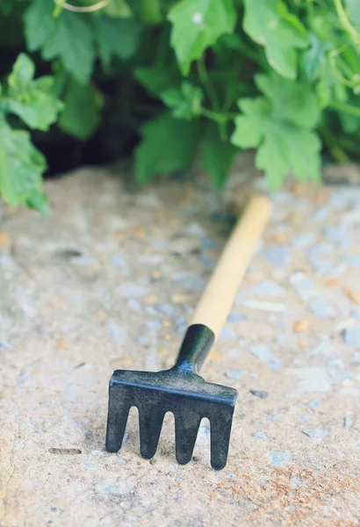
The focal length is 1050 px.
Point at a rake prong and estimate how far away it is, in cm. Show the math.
Location: (220, 438)
Edge pixels: (217, 469), (223, 409)
Span in the image = sqrt((223 - 217)^2 + (469 - 409)^2) = 60 px
Real span ≈ 2.4 cm
Depth = focal length * real span / span in the image = 1050 * 2.4 / 60 = 42.0 cm
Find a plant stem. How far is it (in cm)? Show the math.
Location: (207, 83)
Edge pixels: (198, 59), (218, 111)
Span in the image = sqrt((218 - 198)^2 + (111 - 59)^2) = 56 px
Real span ≈ 3.1 cm
Depth = focal length * real span / span in the image = 1050 * 3.1 / 56 = 58.1 cm
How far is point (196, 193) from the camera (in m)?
0.644
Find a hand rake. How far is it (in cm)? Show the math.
Location: (188, 364)
Edge pixels: (148, 456), (264, 198)
Span in the image = sqrt((264 - 148)^2 + (456 - 198)^2) = 283 px
Real span ≈ 11.6 cm
Depth = focal length * real span / span in the image = 1050 * 11.6 / 283 = 43.0 cm
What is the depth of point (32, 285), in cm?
54.3
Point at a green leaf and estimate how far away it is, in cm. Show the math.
Location: (281, 129)
Edge pixels: (268, 76), (298, 178)
Span in the image = sqrt((298 - 268)^2 + (178 - 76)^2) = 106 px
Real span ≈ 5.7 cm
Depth = focal length * real span / span in the image = 1050 * 5.7 / 106 = 56.5 cm
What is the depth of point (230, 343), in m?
0.512
